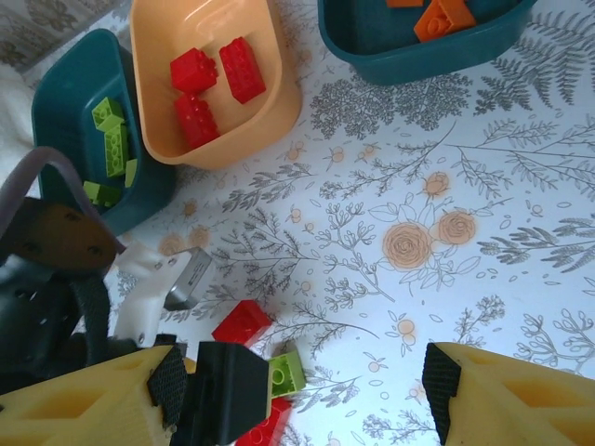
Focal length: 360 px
nearer the camera? the orange tub located at (271, 122) or the surface at (28, 230)
=> the surface at (28, 230)
Need the camera-distance difference: the surface at (276, 409) minus the surface at (37, 329).
=> 15.1 centimetres
Could you estimate how far the surface at (243, 97) is from the camera?
=> 38.4 centimetres
Could you estimate how far the surface at (203, 348) is from the camera?
=> 23.1 centimetres
